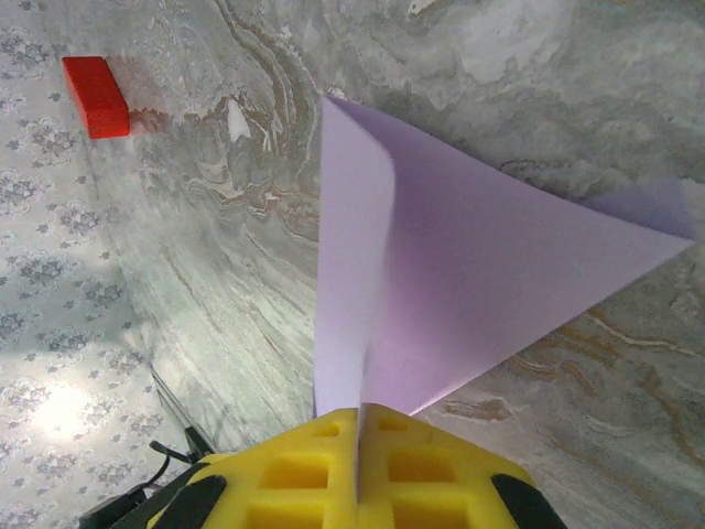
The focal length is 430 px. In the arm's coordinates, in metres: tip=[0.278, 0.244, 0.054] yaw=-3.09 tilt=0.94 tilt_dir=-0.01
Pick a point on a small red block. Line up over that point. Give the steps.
Small red block: at (101, 105)
Going straight down, the gripper lands at: (475, 362)
Gap right in the picture ≈ -0.333 m
Gap up in the picture ≈ 0.060 m
Picture right, in the arm's axes = (cos(yaw), sin(yaw)) = (cos(-3.09), sin(-3.09)) = (-0.999, -0.052)
Picture up, in the arm's axes = (-sin(yaw), cos(yaw)) = (0.052, -0.999)
Move = gap right × picture right + gap up × picture up = -0.333 × (-0.999, -0.052) + 0.060 × (0.052, -0.999) = (0.336, -0.043) m
Goal = tip + move = (0.278, 0.244) + (0.336, -0.043) = (0.614, 0.201) m
Length of the move = √(0.336² + (-0.043)²) = 0.339 m
Lined up already (within 0.02 m)? 0.339 ≥ 0.02, so no
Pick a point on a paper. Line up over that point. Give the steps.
Paper: at (454, 263)
Going straight down, the gripper lands at: (475, 362)
Gap right in the picture ≈ -0.008 m
Gap up in the picture ≈ 0.026 m
Picture right, in the arm's axes = (cos(yaw), sin(yaw)) = (cos(-3.09), sin(-3.09)) = (-0.999, -0.052)
Picture up, in the arm's axes = (-sin(yaw), cos(yaw)) = (0.052, -0.999)
Move = gap right × picture right + gap up × picture up = -0.008 × (-0.999, -0.052) + 0.026 × (0.052, -0.999) = (0.009, -0.026) m
Goal = tip + move = (0.278, 0.244) + (0.009, -0.026) = (0.287, 0.218) m
Length of the move = √(0.009² + (-0.026)²) = 0.028 m
Lined up already (within 0.02 m)? 0.028 ≥ 0.02, so no
